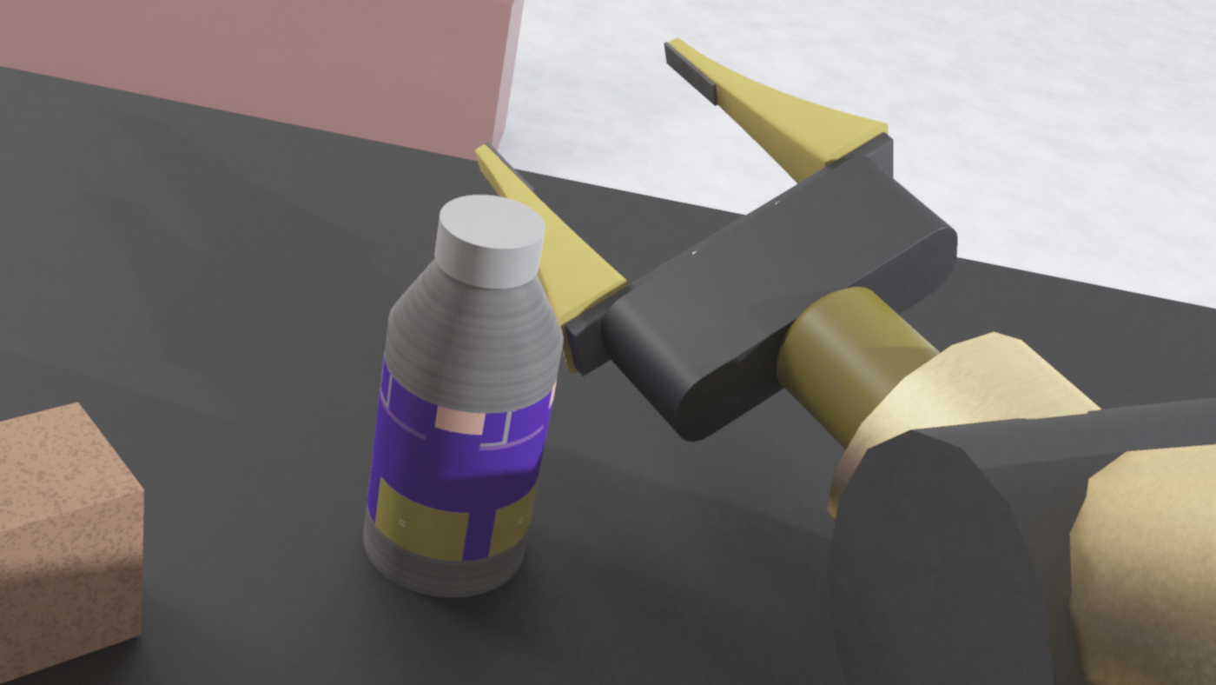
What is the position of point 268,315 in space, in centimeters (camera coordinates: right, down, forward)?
(-12.8, -1.0, 61.4)

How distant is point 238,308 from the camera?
61.4 cm

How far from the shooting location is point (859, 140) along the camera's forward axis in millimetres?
556

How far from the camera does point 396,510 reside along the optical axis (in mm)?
490

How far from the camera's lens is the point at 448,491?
0.479 meters

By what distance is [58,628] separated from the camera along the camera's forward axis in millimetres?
445

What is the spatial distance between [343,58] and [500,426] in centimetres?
164.6

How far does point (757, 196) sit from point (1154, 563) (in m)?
1.879

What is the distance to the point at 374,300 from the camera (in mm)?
635

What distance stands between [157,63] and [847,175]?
1.686 m

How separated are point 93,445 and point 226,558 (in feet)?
0.226

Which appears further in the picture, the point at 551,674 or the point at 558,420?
the point at 558,420

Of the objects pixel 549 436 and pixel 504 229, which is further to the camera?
pixel 549 436

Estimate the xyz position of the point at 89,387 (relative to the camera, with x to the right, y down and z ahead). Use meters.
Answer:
(-0.178, 0.015, 0.559)

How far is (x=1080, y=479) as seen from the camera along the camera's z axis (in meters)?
0.410

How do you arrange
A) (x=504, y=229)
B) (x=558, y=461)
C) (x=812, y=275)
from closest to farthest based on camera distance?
1. (x=504, y=229)
2. (x=812, y=275)
3. (x=558, y=461)

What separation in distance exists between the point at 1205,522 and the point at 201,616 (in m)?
0.283

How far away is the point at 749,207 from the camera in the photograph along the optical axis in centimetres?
218.7

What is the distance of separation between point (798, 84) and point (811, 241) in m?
2.084

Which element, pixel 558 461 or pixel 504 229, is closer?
pixel 504 229

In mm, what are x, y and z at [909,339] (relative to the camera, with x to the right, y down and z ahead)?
(92, -1, 495)

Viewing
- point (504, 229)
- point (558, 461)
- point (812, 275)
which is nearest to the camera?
point (504, 229)

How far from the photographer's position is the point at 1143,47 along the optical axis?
2.987 meters
